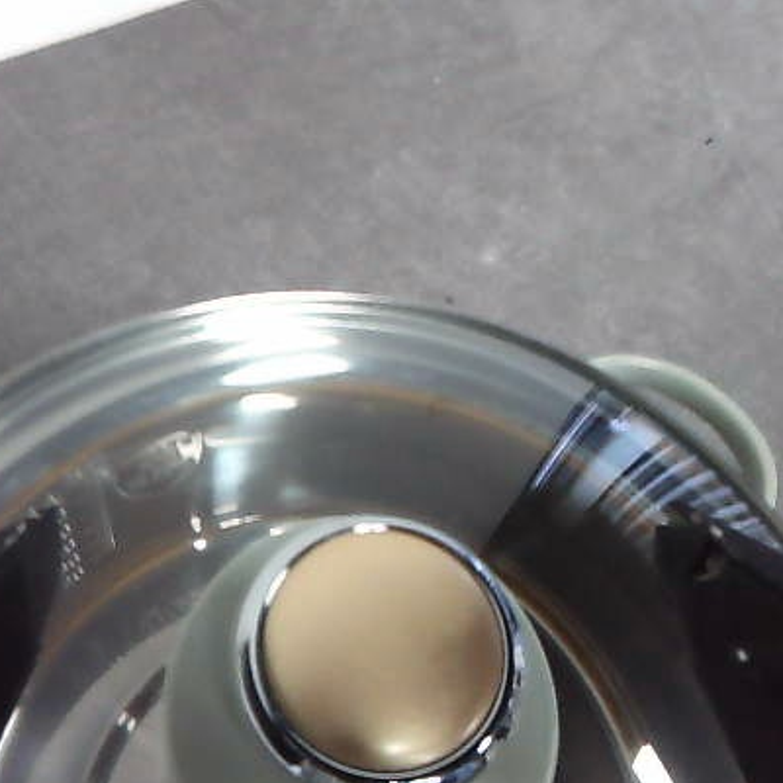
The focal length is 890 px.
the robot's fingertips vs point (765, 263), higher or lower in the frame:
lower
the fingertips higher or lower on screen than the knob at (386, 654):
higher
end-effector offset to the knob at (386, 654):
right 4 mm, then down 24 mm, then forward 2 mm
